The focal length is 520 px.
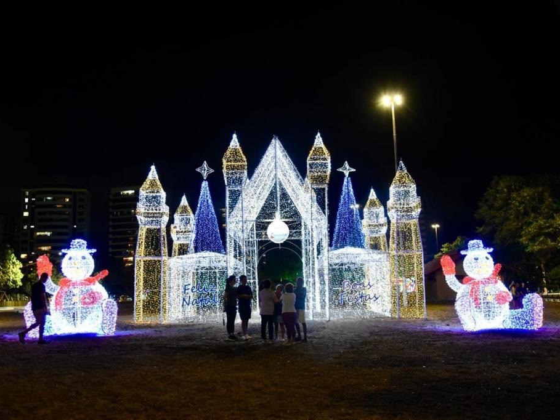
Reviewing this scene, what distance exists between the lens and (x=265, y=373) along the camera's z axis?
25.1 feet

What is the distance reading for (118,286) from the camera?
5715 centimetres

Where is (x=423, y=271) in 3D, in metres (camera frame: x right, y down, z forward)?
(4.69, 2.03, 17.13)

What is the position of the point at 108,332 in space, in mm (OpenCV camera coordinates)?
(-4292, 3064, 13030)

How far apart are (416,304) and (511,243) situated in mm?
17695

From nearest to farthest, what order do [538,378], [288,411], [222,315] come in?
[288,411] < [538,378] < [222,315]

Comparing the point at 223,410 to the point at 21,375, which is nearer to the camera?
the point at 223,410

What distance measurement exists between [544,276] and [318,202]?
2152 centimetres

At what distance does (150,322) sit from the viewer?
1700 cm

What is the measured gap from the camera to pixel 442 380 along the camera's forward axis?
691 cm

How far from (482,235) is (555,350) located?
87.7 ft

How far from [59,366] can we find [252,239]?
12332mm

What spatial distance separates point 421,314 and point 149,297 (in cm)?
903

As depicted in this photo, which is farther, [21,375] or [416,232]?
[416,232]

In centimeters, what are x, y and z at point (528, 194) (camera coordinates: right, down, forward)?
(1404, -89, 2969)

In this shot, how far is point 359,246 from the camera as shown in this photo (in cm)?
2262

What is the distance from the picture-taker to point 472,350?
967 cm

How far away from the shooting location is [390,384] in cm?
672

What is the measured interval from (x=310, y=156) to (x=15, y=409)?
12.8 m

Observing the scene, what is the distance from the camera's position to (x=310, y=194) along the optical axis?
1737 centimetres

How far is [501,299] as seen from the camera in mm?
12804

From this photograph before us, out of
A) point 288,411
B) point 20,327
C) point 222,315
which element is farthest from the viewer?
point 222,315

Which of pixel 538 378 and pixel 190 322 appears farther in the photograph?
pixel 190 322
